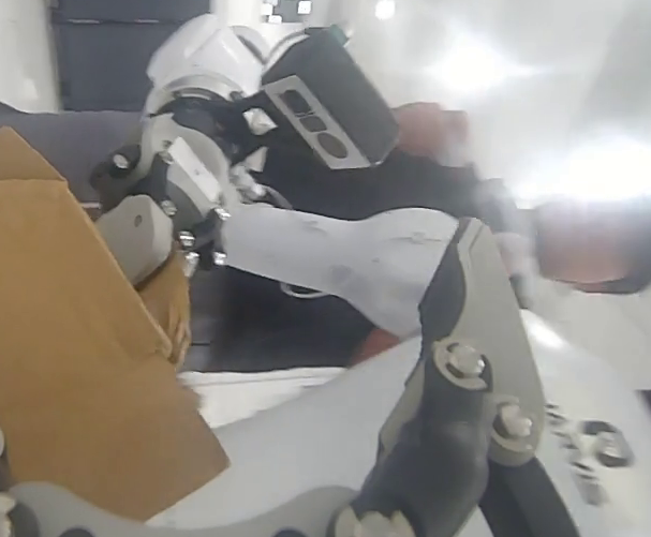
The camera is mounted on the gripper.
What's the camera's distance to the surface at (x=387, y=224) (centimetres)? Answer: 60.5 cm
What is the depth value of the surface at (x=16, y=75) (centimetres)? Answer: 275.6 cm
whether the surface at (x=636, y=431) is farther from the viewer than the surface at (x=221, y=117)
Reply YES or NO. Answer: YES
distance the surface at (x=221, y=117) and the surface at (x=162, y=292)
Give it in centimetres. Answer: 13.8 cm
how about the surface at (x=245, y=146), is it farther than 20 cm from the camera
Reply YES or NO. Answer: YES
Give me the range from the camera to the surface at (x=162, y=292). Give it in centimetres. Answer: 21.8 cm
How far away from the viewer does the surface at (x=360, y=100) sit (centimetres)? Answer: 24.6 cm
